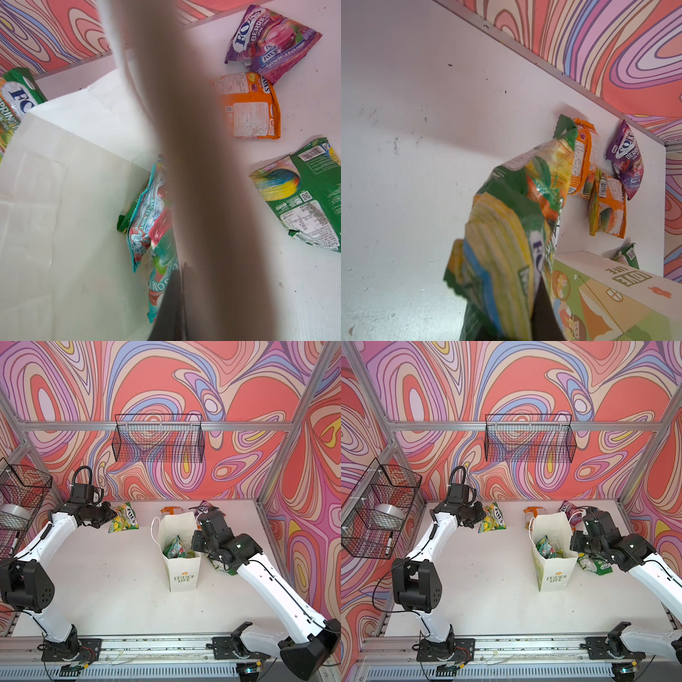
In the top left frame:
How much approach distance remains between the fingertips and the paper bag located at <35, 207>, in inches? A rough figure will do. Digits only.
3
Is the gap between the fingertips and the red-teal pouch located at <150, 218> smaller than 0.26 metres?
Yes
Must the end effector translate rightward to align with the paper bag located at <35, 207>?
No
